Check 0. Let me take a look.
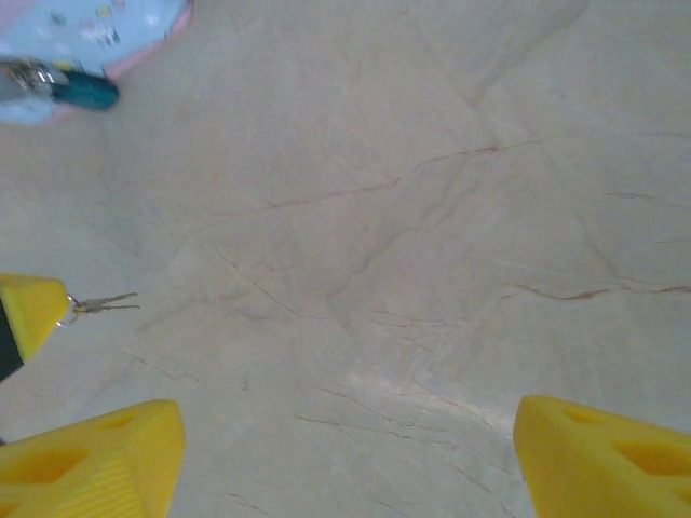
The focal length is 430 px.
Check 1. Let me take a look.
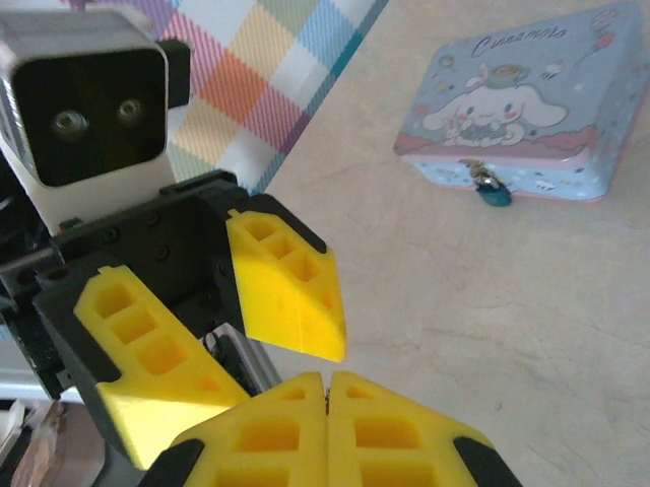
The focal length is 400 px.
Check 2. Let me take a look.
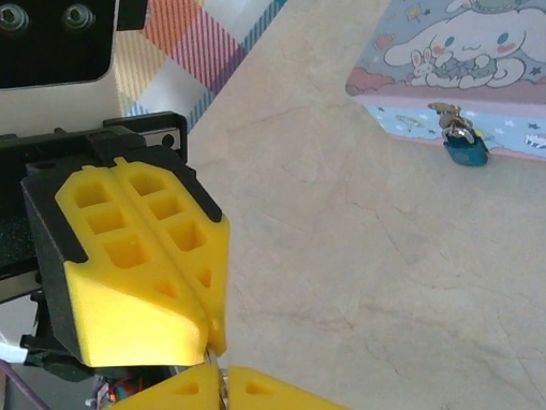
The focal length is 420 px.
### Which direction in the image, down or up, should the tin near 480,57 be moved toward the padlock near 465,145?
Down

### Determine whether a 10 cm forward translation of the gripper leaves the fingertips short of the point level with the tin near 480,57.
Yes

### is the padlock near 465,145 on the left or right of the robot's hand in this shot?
Right

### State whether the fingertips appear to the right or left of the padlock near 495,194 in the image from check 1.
Left

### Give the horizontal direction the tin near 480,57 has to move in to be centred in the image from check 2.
Left

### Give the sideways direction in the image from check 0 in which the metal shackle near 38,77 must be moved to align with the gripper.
Right

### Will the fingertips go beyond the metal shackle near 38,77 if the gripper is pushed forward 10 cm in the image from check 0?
No

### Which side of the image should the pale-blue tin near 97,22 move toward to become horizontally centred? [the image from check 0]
Right

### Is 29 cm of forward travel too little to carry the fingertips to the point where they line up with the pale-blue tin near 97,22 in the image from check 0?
No

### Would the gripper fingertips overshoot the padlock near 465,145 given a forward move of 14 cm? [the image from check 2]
No

